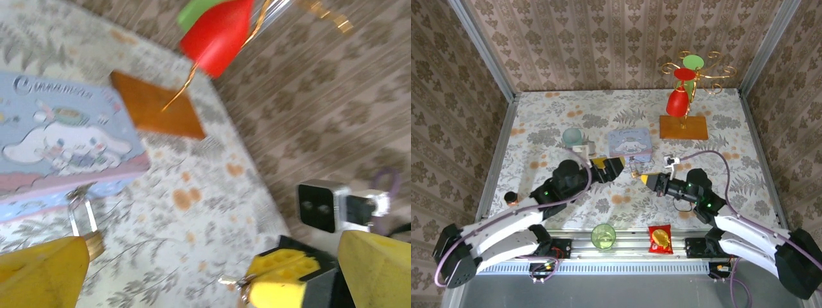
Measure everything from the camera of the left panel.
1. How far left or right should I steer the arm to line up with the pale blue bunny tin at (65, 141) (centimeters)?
Estimate: 14.5 centimeters left.
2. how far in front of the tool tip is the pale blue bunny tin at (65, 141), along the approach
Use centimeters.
Estimated 15.9 centimeters.
